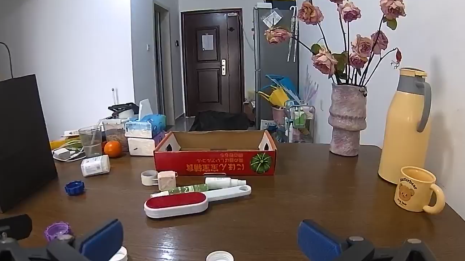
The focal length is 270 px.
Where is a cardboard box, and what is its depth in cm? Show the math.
Position in the image: (225, 152)
Endpoints: (154, 154), (276, 153)
Span in pixels = sqrt((276 - 154)^2 + (154 - 153)^2) = 122 px
True span ≈ 32.4 cm
Distance = focal length * true span / span in pixels = 270 * 32.4 / 122 = 71.7 cm
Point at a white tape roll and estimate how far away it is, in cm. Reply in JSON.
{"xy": [147, 177], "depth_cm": 67.6}
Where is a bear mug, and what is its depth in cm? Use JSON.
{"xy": [416, 186], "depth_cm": 45.8}
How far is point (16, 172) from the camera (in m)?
0.580
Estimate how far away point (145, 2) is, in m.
3.124
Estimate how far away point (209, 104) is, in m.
5.225
